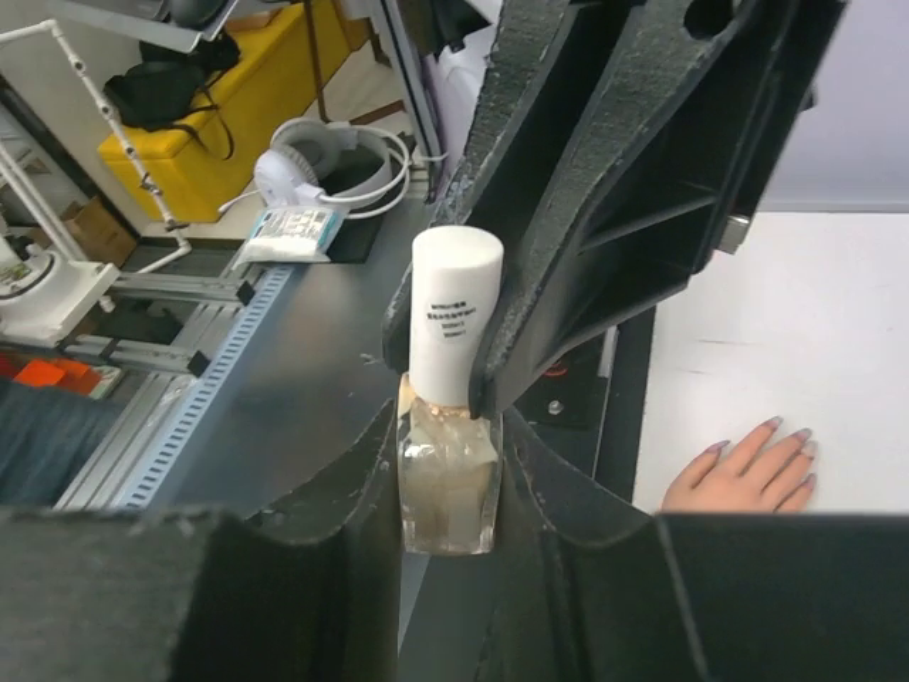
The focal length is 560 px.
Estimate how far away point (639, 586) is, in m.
0.04
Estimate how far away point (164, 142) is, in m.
2.15
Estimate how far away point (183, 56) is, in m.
2.31
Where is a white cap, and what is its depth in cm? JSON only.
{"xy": [456, 277], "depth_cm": 9.4}
